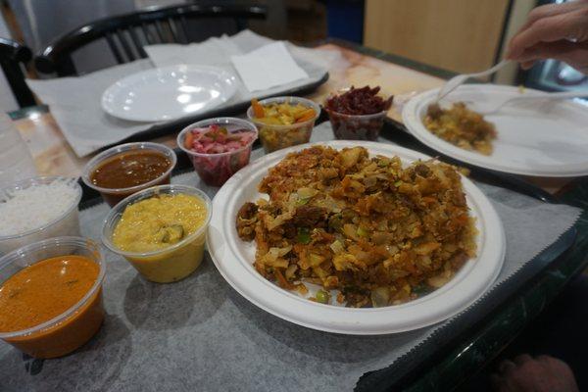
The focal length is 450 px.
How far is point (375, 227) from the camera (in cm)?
33.8
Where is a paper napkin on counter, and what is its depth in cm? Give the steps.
Pixel: (268, 67)
Endpoints: (235, 68), (301, 68)
Size in pixels = 301 - 235 = 66 px
Real size ~ 9.0 cm
Depth = focal length * real size / size in pixels = 450 * 9.0 / 66 = 61.4 cm
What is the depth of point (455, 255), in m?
0.343
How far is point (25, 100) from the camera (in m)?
0.659
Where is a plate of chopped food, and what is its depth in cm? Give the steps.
Pixel: (355, 237)
Endpoints: (211, 225), (505, 246)
Size in pixels = sqrt((505 - 211)**2 + (246 - 225)**2) = 295 px
Real size ~ 22.2 cm
Depth = focal length * real size / size in pixels = 450 * 22.2 / 295 = 33.9 cm
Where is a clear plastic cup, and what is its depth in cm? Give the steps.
Pixel: (169, 256)
Endpoints: (109, 213), (201, 261)
Size in pixels = sqrt((201 - 109)**2 + (261 - 213)**2) = 104 px
Real size ~ 7.7 cm
Depth = focal length * real size / size in pixels = 450 * 7.7 / 104 = 33.3 cm
